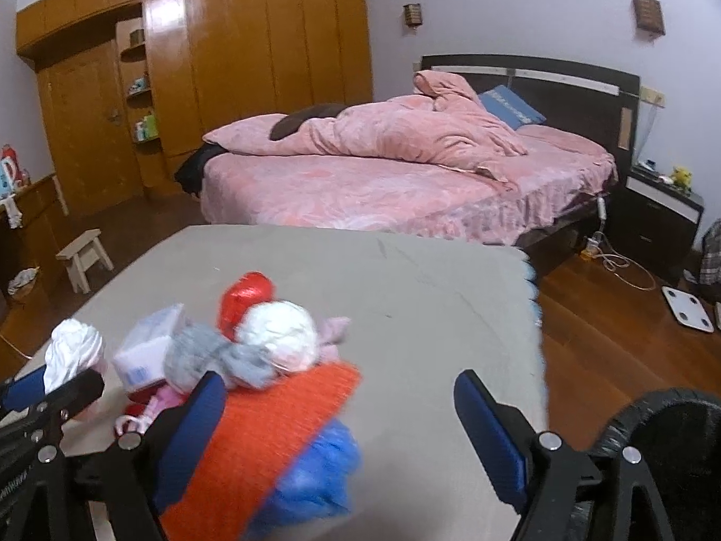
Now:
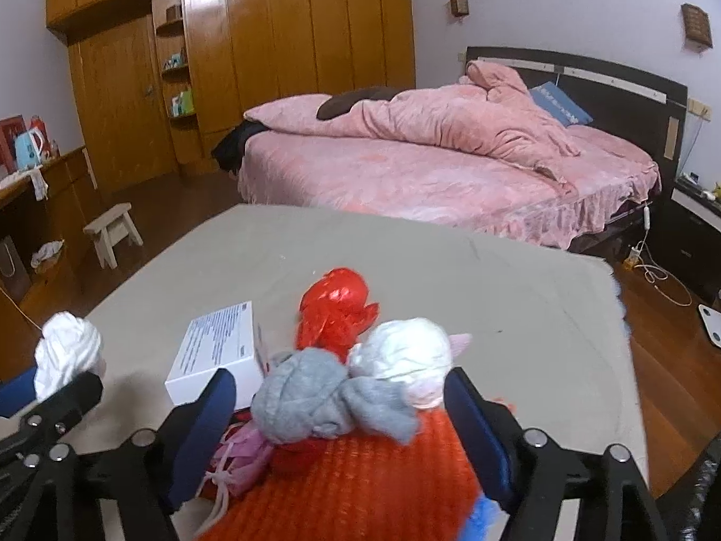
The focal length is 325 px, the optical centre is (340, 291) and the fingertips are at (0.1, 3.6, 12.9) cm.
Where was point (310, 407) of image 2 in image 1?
[195, 363]
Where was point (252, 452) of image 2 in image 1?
[165, 403]
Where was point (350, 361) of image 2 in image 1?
[236, 336]
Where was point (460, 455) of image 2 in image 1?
[310, 401]
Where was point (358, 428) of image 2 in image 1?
[233, 381]
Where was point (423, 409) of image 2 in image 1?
[287, 370]
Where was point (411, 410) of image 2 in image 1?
[269, 366]
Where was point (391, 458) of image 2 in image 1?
[257, 404]
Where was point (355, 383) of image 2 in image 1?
[231, 348]
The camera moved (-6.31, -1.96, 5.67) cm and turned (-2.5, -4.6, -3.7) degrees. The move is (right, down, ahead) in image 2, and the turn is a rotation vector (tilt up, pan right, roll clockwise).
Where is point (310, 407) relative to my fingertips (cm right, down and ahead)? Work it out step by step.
In image 1: (195, 363)
Lens distortion: too large to triangulate
Depth ≈ 13.4 cm
Right of the camera ≈ -1.3 cm
Down from the camera ≈ 5.0 cm
Offset = (right, down, depth) - fingertips = (-1.3, 5.0, 13.4) - (0.1, 3.6, 12.9) = (-1.4, 1.4, 0.5) cm
Between the fingers? maybe
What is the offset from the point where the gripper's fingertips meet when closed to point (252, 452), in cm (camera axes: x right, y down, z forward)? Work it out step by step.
In image 1: (165, 403)
Lens distortion: large, but it mostly cancels out here
With the camera's turn undone = (165, 403) rotated by (2.5, 4.6, 3.7) degrees = (193, 373)
Parallax in y = 373 - 452 = -79 px
Pixels from centre = 373 - 291 = 82 px
Depth = (focal length × move down - pixels from centre × move ahead) / parallax = (325 × (-1.96) - 82 × 5.67) / (-79) = (-637 - 464.94) / (-79) = -1101.94 / (-79) = 13.9 cm
Right of the camera ≈ -4.3 cm
Down from the camera ≈ 7.8 cm
Offset = (right, down, depth) - fingertips = (-4.3, 7.8, 13.9) - (0.1, 3.6, 12.9) = (-4.4, 4.2, 1.0) cm
Between the fingers? no
